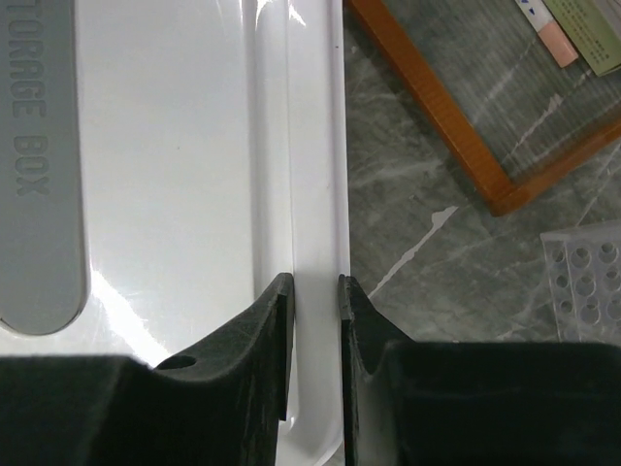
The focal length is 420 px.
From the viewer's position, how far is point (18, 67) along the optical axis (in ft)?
0.477

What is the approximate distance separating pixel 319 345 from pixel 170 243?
0.063 metres

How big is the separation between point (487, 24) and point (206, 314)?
28.8 centimetres

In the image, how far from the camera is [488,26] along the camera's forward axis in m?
0.300

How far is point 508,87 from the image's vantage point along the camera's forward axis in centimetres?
29.9

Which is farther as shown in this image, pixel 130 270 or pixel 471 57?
pixel 471 57

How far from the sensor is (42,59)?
0.478 feet

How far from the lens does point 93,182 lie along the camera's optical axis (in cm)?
14.7

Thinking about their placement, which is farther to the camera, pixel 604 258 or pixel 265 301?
pixel 604 258

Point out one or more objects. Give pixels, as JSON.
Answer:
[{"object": "clear holed rack", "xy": [619, 277]}]

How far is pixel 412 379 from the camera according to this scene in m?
0.032

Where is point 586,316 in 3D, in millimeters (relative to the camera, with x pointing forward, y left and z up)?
(295, -202, -62)

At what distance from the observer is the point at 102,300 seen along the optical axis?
0.490 feet

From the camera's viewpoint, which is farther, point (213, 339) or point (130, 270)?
point (130, 270)

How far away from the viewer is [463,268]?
0.301m

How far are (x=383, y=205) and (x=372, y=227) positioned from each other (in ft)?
0.060

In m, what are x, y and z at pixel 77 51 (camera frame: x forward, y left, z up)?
(0.146, 0.079, 0.061)

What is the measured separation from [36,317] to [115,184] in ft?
0.176
